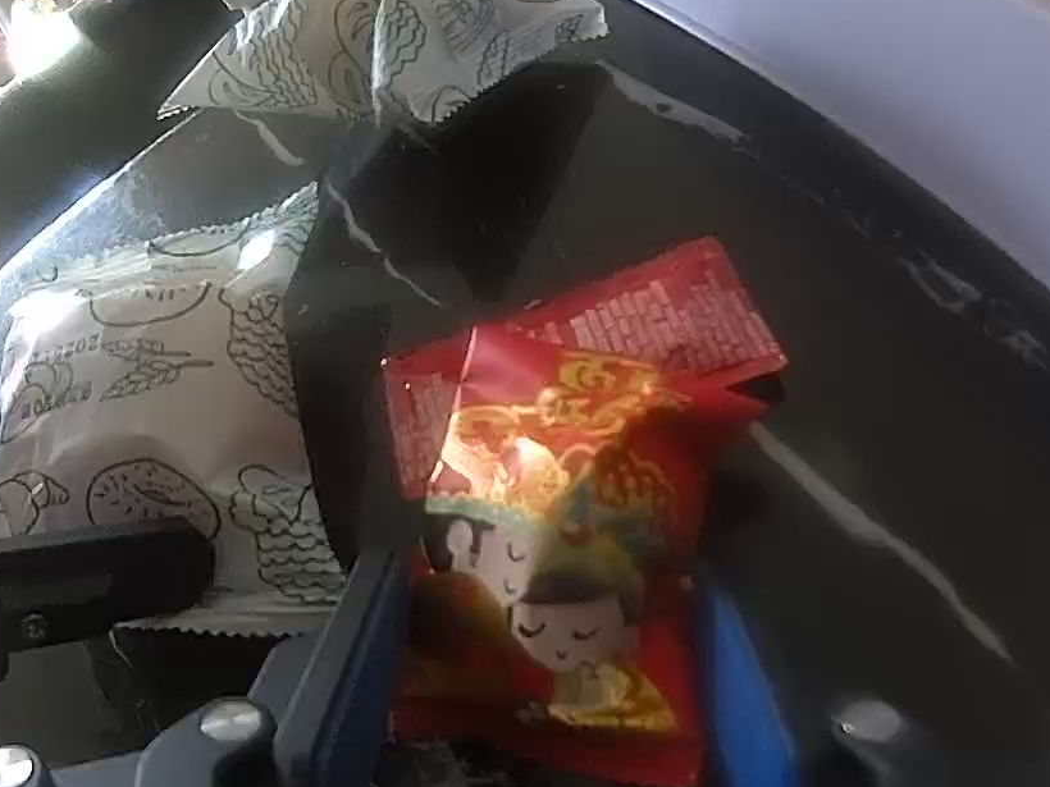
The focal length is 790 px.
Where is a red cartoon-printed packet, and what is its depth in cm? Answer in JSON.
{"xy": [565, 494], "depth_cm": 11.1}
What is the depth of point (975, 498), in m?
0.125
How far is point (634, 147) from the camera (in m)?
0.198
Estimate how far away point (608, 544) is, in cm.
11.1
